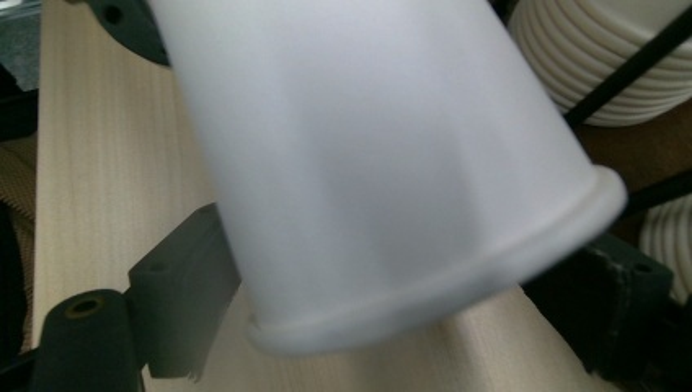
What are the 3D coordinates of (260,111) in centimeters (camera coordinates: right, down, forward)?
(-1.5, -1.4, 6.1)

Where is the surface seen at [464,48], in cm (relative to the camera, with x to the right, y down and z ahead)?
(2.1, -2.6, 6.1)

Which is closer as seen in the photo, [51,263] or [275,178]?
[275,178]

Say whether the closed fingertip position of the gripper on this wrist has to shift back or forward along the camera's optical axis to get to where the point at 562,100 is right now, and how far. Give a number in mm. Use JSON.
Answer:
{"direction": "forward", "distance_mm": 26}

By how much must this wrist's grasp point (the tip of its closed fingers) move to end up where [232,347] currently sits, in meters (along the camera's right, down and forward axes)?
(-0.050, 0.049, 0.017)

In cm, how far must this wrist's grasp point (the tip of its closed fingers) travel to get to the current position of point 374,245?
4.5

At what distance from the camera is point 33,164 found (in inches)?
9.93

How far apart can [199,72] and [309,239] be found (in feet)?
0.128

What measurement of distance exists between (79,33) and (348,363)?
204 millimetres

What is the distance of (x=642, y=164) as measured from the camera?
0.137 m

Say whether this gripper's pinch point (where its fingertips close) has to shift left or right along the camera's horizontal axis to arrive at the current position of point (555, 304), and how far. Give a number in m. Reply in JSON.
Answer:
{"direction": "right", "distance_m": 0.041}

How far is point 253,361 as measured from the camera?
128 millimetres

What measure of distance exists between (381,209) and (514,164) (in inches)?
0.98

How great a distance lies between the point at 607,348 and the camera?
70 mm

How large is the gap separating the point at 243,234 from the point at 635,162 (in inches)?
5.94

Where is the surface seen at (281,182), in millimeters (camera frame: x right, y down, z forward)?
(-13, -3, 70)

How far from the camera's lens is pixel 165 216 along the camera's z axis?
146 mm

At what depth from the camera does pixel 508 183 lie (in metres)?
0.065

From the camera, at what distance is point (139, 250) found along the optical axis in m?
0.142

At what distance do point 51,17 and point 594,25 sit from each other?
0.247m

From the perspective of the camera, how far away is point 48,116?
6.45 inches

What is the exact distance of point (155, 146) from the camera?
157 mm

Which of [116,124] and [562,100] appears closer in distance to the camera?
[562,100]

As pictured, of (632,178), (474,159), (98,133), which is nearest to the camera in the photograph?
(474,159)

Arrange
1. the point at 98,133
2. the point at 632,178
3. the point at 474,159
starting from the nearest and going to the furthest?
1. the point at 474,159
2. the point at 632,178
3. the point at 98,133
